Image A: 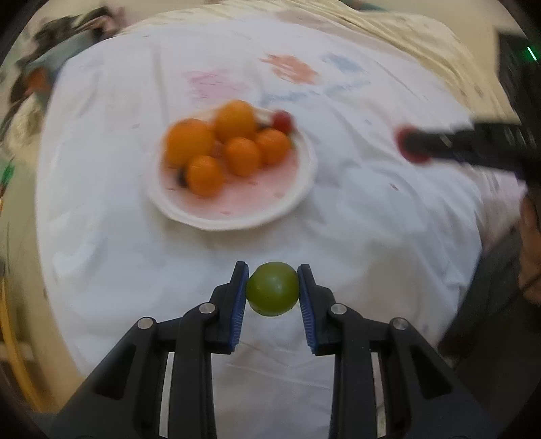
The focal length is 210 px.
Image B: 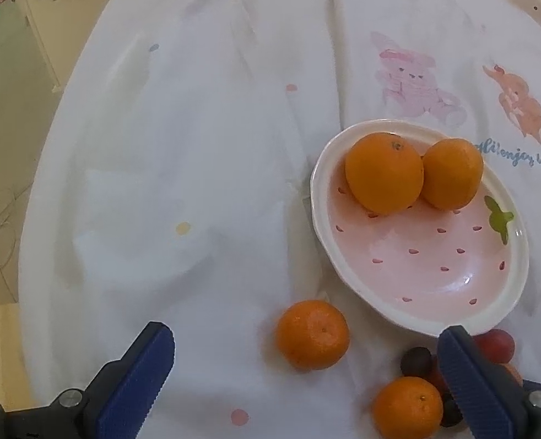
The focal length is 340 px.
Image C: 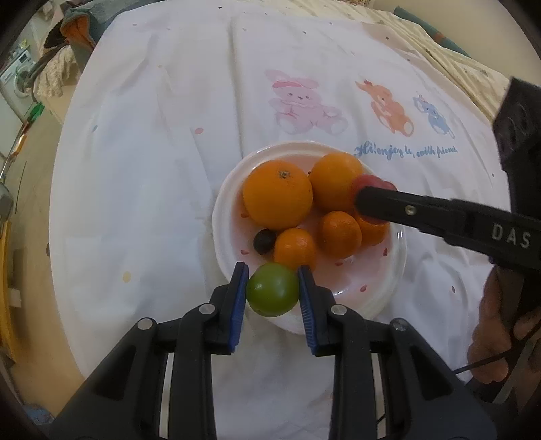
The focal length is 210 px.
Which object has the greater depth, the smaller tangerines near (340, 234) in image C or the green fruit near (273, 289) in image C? the smaller tangerines
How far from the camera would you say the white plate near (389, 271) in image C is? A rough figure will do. approximately 18 cm
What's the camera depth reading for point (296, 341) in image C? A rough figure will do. approximately 16 cm
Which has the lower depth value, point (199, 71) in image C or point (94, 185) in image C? point (94, 185) in image C
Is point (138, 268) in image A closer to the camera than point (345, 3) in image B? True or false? true
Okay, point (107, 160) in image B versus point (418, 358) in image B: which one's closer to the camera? point (418, 358) in image B
